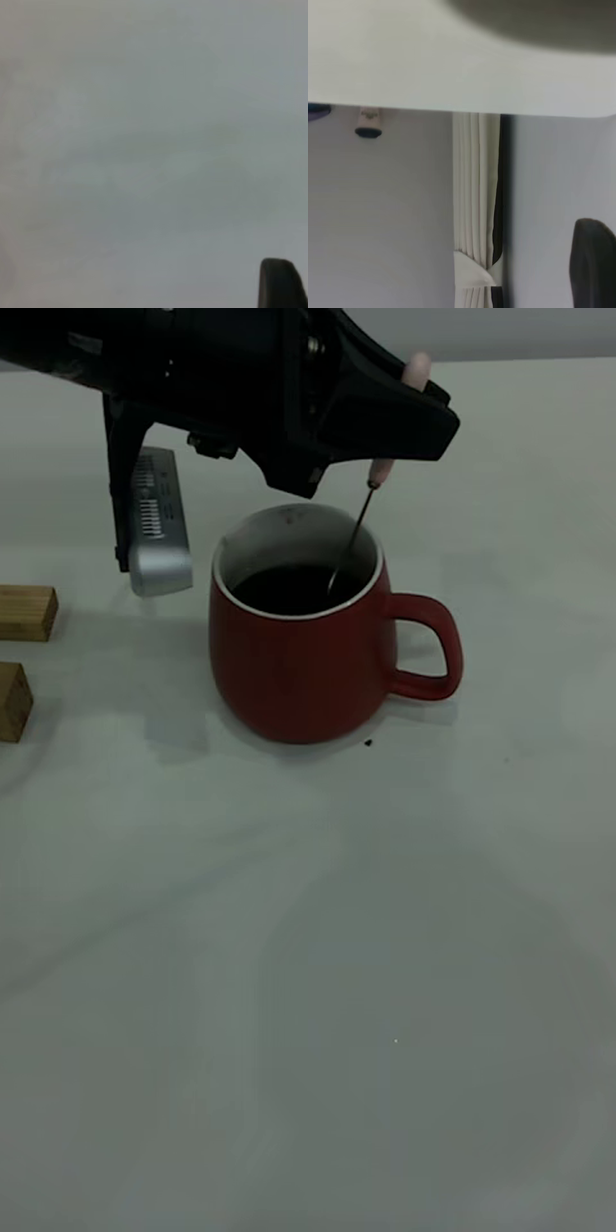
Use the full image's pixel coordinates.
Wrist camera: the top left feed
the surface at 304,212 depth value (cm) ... 45.1
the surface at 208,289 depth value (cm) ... 42.1
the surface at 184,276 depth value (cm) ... 42.7
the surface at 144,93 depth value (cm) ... 52.9
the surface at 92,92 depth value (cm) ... 53.2
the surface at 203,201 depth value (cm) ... 46.2
